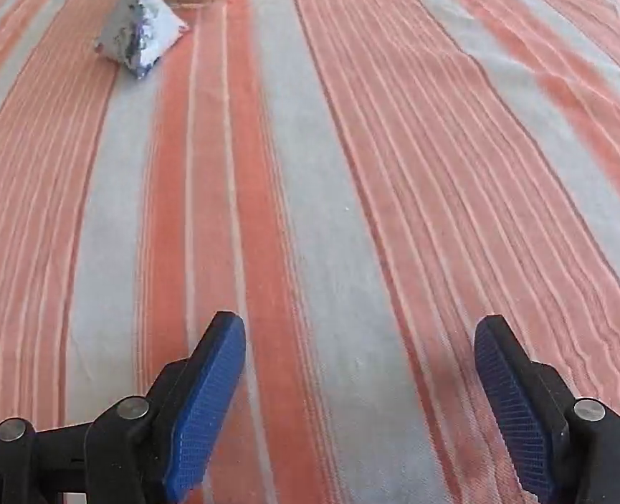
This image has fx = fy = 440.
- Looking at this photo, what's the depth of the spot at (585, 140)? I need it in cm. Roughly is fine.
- about 17 cm
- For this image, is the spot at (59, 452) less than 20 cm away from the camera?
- yes
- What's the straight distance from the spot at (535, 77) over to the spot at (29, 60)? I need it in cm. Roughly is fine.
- about 32 cm
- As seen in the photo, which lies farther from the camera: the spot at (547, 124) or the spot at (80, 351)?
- the spot at (547, 124)
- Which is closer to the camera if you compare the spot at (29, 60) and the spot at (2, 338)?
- the spot at (2, 338)
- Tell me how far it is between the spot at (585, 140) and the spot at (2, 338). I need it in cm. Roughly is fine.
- about 26 cm
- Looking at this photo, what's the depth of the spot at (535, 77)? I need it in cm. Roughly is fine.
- about 20 cm
